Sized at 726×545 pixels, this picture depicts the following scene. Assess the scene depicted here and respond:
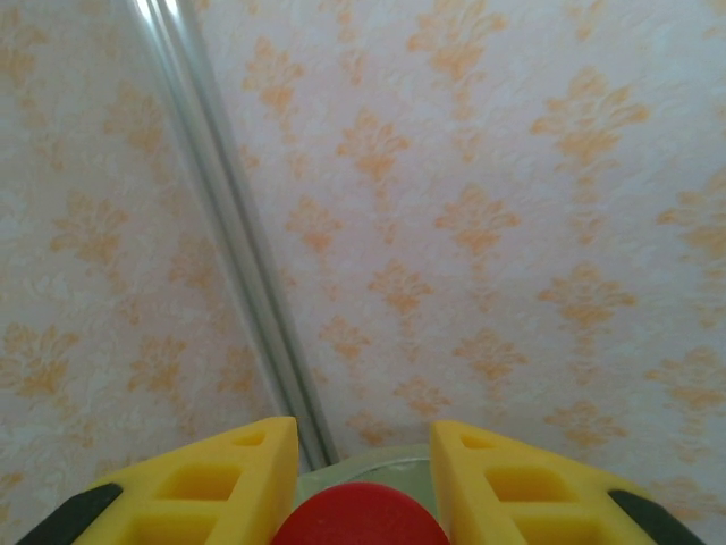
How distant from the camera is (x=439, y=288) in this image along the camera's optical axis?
36.5 cm

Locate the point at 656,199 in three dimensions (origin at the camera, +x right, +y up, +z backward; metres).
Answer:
(0.177, 0.044, -0.262)

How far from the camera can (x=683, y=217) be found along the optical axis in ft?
0.854

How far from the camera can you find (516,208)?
0.304 m

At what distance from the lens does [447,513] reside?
0.241ft

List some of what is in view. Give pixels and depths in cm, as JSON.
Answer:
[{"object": "metal frame post", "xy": [227, 227], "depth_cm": 40.2}, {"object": "red cap", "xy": [361, 518], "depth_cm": 7.1}]

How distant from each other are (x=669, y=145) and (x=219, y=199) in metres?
0.328

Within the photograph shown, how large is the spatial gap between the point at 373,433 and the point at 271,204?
27.4cm

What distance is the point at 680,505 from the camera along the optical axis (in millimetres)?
356

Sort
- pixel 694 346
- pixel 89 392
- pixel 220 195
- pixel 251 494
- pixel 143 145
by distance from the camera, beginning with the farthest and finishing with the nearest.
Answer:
pixel 220 195
pixel 143 145
pixel 89 392
pixel 694 346
pixel 251 494

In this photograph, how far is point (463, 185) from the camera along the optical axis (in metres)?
0.313

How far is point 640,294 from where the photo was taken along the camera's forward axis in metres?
0.293

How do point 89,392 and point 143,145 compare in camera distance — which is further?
point 143,145

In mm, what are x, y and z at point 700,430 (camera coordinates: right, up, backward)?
(247, -113, -318)

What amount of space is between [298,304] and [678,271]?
31.6cm

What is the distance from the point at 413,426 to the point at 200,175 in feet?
1.047

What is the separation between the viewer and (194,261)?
394mm
